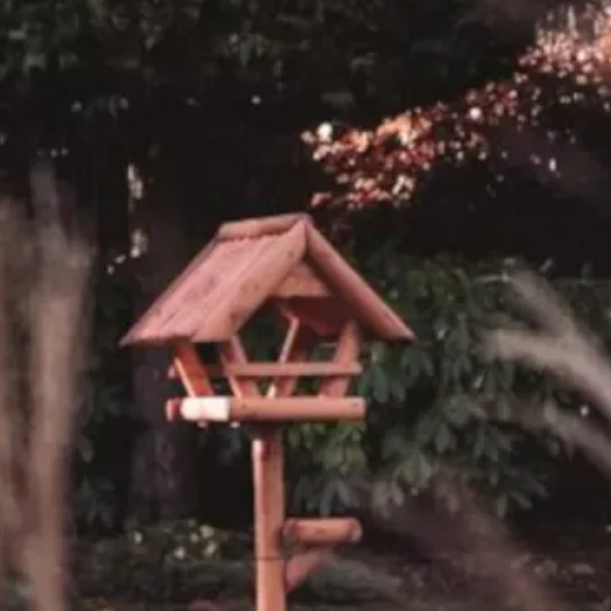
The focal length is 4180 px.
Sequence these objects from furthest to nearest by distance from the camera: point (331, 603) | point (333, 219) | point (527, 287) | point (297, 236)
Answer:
point (333, 219) > point (331, 603) > point (297, 236) > point (527, 287)

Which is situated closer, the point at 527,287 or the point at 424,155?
the point at 527,287

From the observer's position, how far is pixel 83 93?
58.4 feet

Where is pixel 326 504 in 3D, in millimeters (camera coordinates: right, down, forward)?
(87, 813, 17016)

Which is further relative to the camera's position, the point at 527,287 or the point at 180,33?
the point at 180,33

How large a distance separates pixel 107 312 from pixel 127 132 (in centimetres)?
82

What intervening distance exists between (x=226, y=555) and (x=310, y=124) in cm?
216

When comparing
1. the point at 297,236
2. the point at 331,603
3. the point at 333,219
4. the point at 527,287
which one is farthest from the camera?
the point at 333,219

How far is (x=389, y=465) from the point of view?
1718cm

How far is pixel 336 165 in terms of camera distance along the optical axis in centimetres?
2078

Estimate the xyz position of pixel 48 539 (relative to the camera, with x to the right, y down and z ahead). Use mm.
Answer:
(-189, 172, 3070)

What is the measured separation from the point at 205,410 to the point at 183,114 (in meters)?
8.56

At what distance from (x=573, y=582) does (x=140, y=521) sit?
2.08 m

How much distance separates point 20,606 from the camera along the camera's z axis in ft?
15.4

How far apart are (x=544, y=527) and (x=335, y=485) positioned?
2471 millimetres

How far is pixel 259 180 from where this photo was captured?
1962 centimetres

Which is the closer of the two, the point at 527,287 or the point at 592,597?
the point at 527,287

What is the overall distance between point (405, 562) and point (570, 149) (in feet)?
9.64

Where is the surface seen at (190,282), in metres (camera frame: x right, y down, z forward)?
(-0.28, -0.06, 10.12)

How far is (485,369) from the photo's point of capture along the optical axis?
17.1 metres

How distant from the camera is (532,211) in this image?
20387 millimetres

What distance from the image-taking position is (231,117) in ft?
60.9

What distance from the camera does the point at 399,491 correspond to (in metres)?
16.9
